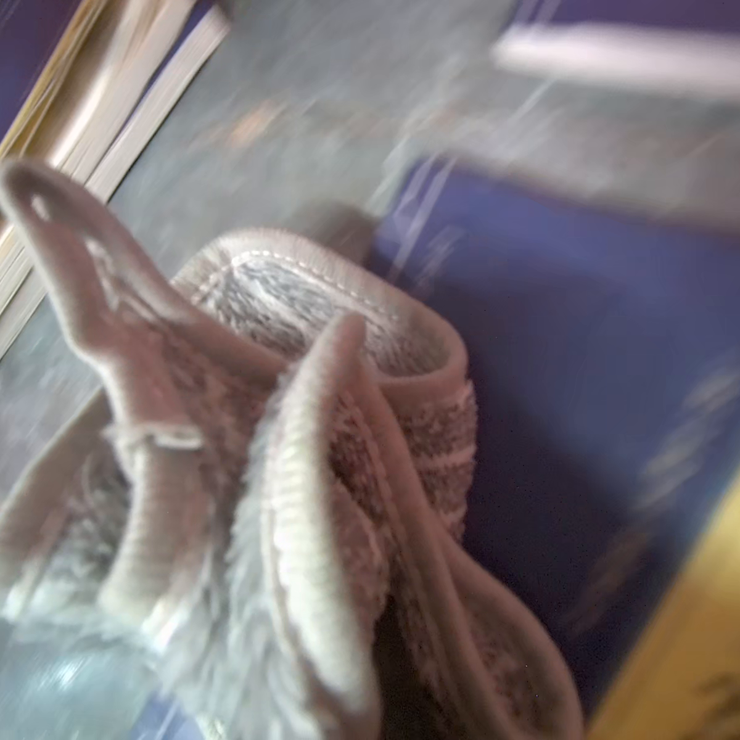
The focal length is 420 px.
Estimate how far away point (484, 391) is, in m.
0.10
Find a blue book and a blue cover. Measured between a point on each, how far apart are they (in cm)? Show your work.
Blue book: pixel (705, 497), depth ~ 7.9 cm
Blue cover: pixel (619, 319), depth ~ 9.0 cm
Offset in the image plane ~ 3.4 cm
Depth offset = 9.0 - 7.9 = 1.1 cm
Distance = sqrt(offset in the image plane**2 + depth offset**2) = sqrt(3.4**2 + 1.1**2) = 3.6 cm
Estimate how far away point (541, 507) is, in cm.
9.2
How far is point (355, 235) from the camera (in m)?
0.12
